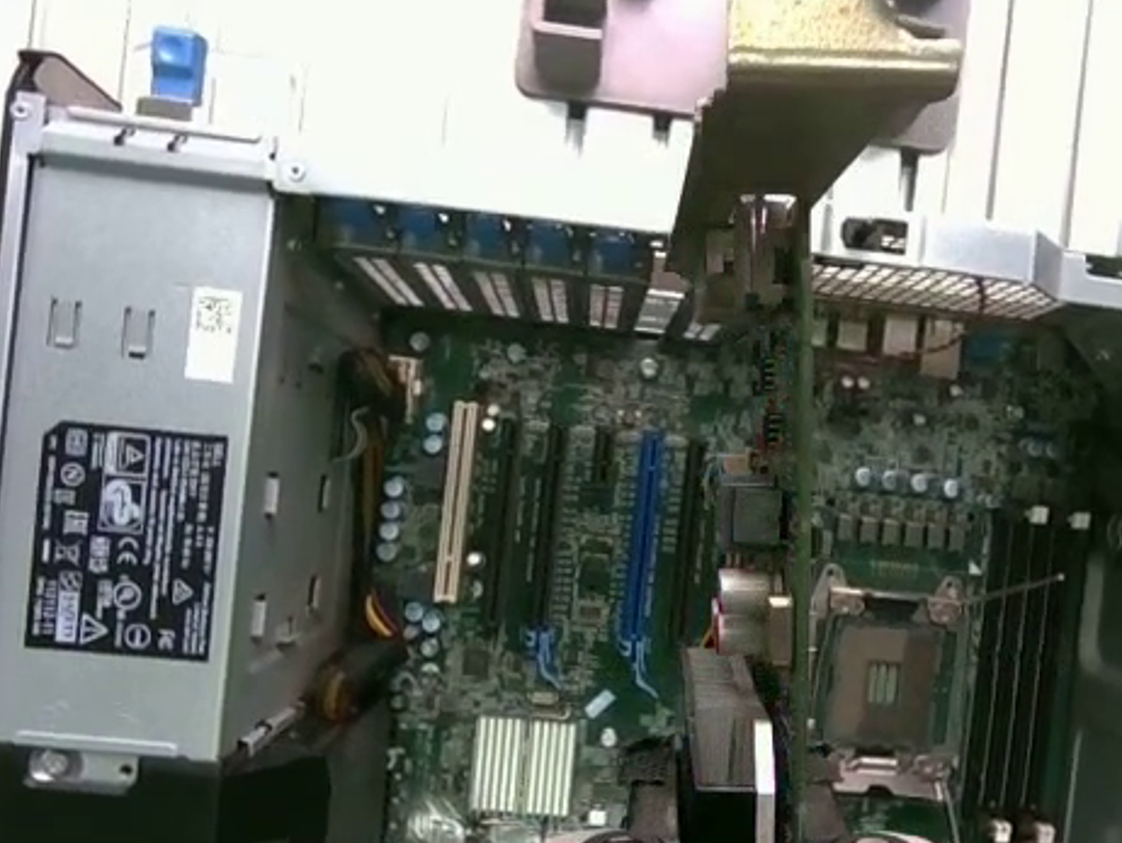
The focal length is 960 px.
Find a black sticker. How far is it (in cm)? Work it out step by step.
Pixel: (122, 584)
Endpoints: (116, 655), (136, 430)
Span in pixels = √((136 − 116)² + (655 − 430)²) = 226 px
Real span ≈ 6.3 cm
Depth = focal length × real span / span in pixels = 960 × 6.3 / 226 = 26.8 cm
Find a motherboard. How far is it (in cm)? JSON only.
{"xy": [547, 547], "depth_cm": 41.7}
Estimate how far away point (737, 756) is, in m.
0.125
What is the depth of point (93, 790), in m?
0.266
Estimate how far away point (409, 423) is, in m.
0.412
